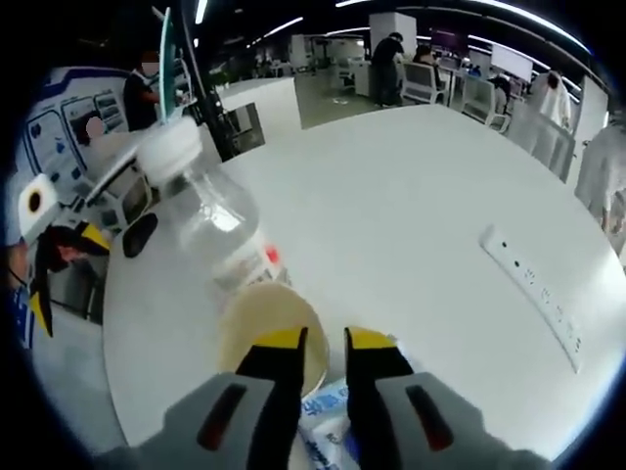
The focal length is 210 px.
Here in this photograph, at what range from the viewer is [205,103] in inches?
14.16

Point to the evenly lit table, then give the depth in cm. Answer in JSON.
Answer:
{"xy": [391, 215], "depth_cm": 25.2}

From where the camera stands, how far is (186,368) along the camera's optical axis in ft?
0.49

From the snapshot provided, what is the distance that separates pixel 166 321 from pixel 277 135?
187.3 cm

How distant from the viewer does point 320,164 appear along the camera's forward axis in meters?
0.34

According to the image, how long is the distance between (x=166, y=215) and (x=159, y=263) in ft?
0.40

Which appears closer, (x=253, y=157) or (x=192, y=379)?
(x=192, y=379)

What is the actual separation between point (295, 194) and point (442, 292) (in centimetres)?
23.4

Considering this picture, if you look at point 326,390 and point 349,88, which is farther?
point 349,88

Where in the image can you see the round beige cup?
[271, 328]

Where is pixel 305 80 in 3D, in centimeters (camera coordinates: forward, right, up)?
(395.4, -41.4, 385.4)

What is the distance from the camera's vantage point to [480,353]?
131mm

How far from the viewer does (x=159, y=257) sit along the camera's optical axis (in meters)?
0.25

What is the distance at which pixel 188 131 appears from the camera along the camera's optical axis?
63 millimetres

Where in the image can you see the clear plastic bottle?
[210,220]

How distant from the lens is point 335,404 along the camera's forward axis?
0.393 feet

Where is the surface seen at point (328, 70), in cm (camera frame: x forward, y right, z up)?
(371.1, 13.6, 402.2)

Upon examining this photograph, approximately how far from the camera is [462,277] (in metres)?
0.19

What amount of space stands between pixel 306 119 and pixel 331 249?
274.8cm

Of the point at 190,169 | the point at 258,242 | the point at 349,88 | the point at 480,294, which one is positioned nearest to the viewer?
the point at 190,169
